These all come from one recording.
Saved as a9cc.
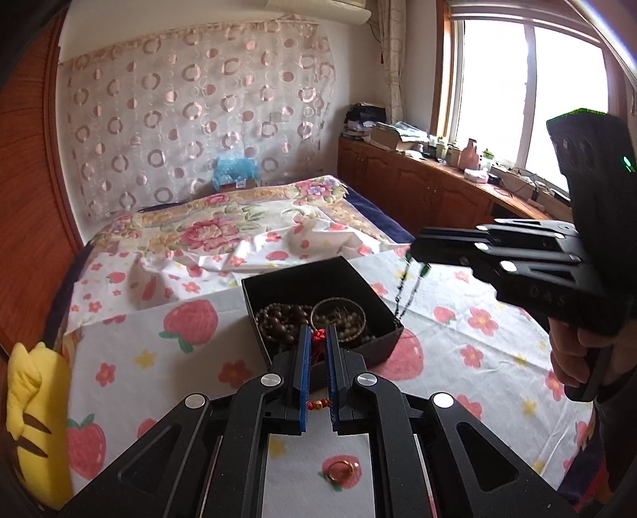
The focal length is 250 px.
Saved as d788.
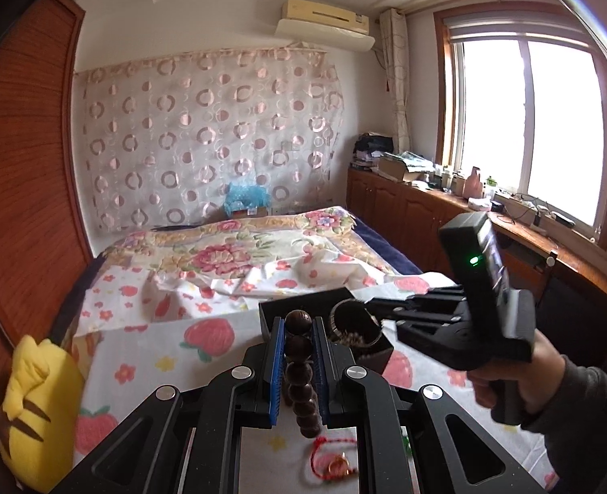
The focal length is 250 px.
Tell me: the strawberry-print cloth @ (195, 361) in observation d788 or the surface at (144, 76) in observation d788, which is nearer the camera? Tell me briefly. Should be the strawberry-print cloth @ (195, 361) in observation d788.
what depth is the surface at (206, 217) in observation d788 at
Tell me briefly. 1.986 meters or so.
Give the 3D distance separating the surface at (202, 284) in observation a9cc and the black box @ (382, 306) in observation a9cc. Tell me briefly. About 0.585 meters, straight-line.
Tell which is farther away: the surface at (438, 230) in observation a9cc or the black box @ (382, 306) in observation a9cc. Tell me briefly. That's the black box @ (382, 306) in observation a9cc.
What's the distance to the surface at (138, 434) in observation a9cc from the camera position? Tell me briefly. Approximately 0.150 meters.
